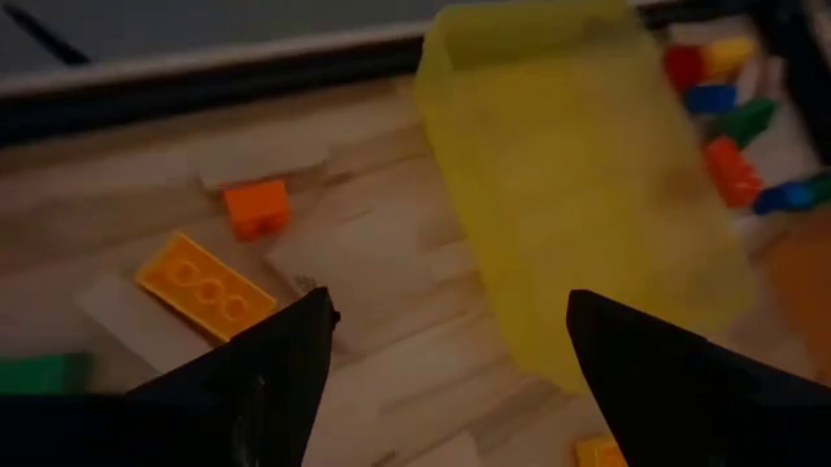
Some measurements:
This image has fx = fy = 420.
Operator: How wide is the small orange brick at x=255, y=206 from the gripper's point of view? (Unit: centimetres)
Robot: I'd say 3.3 cm.
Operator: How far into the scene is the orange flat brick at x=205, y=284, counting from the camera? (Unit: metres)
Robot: Approximately 0.223 m.
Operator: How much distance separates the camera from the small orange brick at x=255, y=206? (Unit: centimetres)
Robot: 23.0 cm from the camera.
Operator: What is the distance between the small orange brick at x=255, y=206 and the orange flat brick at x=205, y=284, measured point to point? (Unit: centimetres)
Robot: Just about 4.9 cm.
